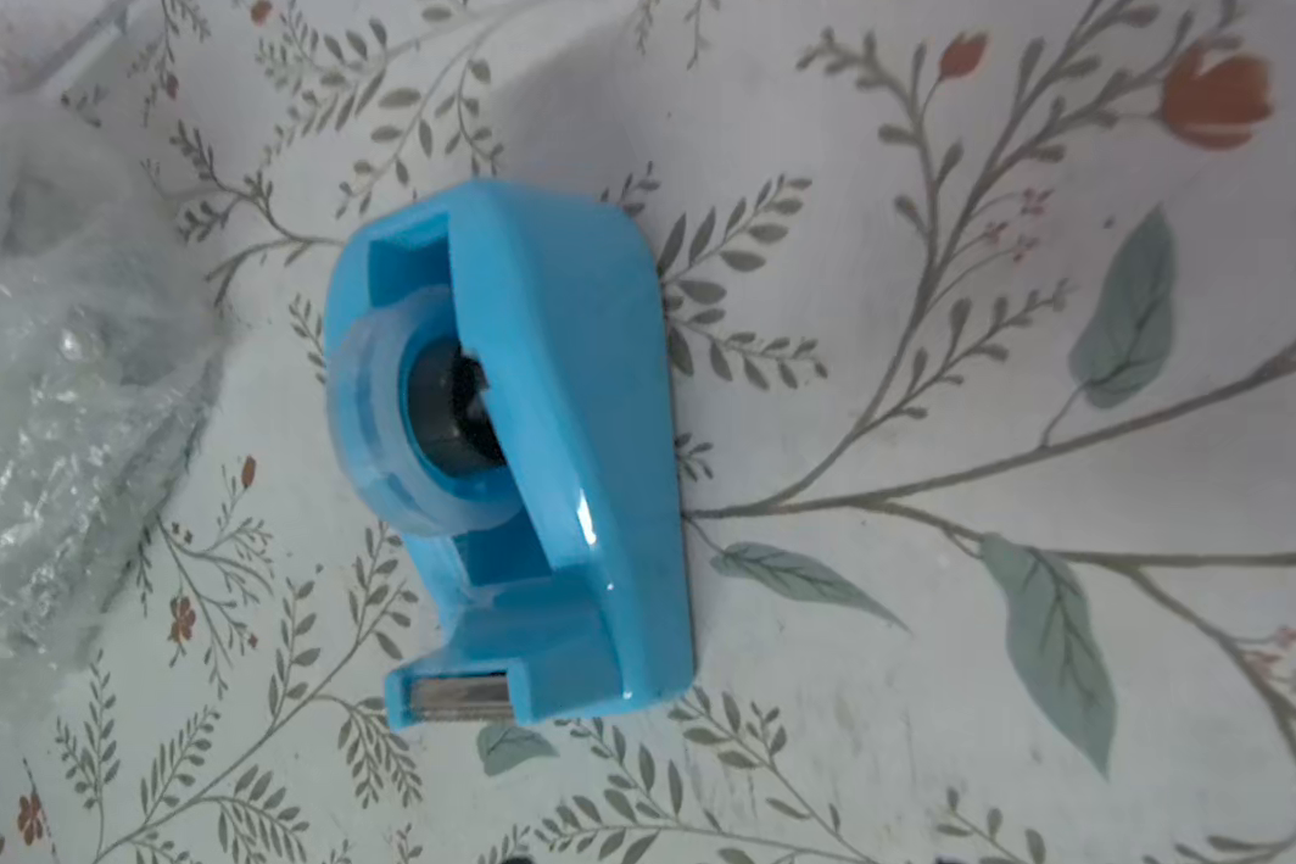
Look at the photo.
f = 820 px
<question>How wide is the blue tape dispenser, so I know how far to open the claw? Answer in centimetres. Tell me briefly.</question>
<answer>The real-world width of the blue tape dispenser is close to 6.1 cm.</answer>
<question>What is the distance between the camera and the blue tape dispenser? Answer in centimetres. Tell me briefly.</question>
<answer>The distance from the camera to the blue tape dispenser is 14.6 cm.</answer>
